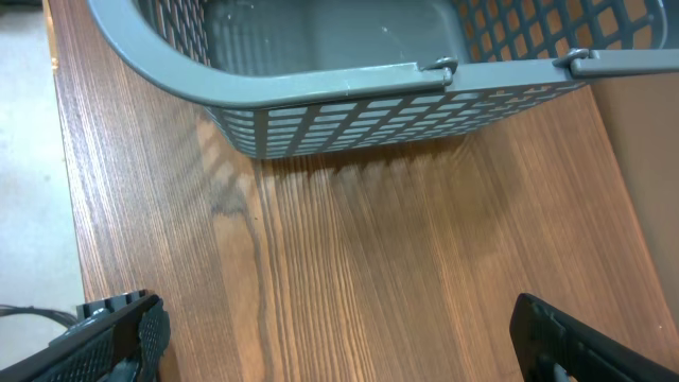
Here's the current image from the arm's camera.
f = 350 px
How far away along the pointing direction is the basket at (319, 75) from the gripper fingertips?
11.0 cm

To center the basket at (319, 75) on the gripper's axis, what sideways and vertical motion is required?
1.0 cm left, 4.8 cm up

